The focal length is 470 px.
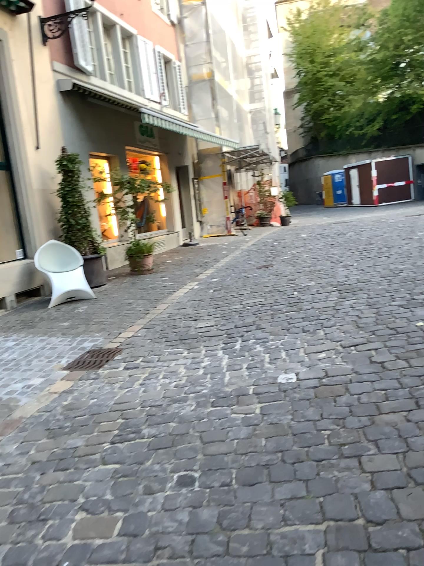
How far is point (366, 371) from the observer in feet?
9.86

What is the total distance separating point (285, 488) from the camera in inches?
80.0

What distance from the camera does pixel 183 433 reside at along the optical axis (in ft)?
8.74

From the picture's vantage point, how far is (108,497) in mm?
2203

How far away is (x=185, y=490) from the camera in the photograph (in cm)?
215

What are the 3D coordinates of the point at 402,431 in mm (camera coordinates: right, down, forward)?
(925, 747, 2271)

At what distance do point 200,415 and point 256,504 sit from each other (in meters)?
0.90

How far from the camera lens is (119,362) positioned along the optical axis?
13.6 ft

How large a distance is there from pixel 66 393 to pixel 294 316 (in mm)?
2216

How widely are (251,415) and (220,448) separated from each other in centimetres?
35

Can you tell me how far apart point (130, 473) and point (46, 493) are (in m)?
0.42

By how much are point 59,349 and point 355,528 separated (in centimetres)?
353

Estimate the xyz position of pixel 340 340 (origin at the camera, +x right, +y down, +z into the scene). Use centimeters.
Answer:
(101, 50, 367)

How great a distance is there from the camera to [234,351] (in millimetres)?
3930

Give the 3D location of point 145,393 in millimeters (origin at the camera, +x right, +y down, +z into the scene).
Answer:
(-465, 830, 3338)

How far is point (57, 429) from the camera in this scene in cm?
303

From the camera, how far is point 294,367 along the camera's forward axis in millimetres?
3340
